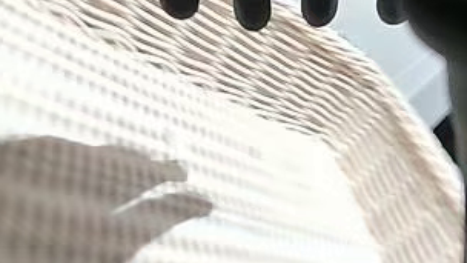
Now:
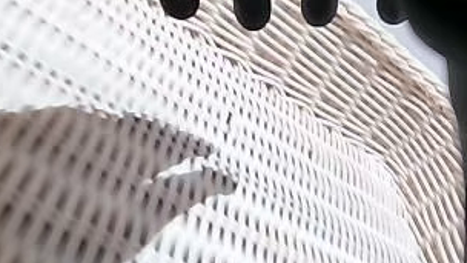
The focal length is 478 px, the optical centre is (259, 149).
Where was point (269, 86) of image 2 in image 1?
[199, 85]
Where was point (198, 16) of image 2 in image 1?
[113, 21]
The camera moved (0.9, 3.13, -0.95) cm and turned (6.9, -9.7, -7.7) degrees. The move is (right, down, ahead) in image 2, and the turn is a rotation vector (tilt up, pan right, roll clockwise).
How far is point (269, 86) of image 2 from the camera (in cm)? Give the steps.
Same point in image 1: (199, 85)
Lens distortion: small
Without the rotation = (199, 85) rotated by (-6.9, 9.7, 7.7) degrees = (285, 141)
Shift in y = 141 - 86 = 55 px
Pixels from centre = 141 - 149 = -8 px
Depth = (focal length * move down - pixels from centre * move ahead) / shift = (478 * 3.13 - (-8) * (-0.95)) / 55 = (1496.14 - 7.6) / 55 = 1488.54 / 55 = 27.1 cm
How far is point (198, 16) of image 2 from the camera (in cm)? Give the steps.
Same point in image 1: (113, 21)
Lens distortion: small
Without the rotation = (113, 21) rotated by (-6.9, 9.7, 7.7) degrees = (214, 72)
Shift in y = 72 - 16 = 56 px
Pixels from centre = 72 - 149 = -77 px
Depth = (focal length * move down - pixels from centre * move ahead) / shift = (478 * 3.13 - (-77) * (-0.95)) / 56 = (1496.14 - 73.15) / 56 = 1422.99 / 56 = 25.4 cm
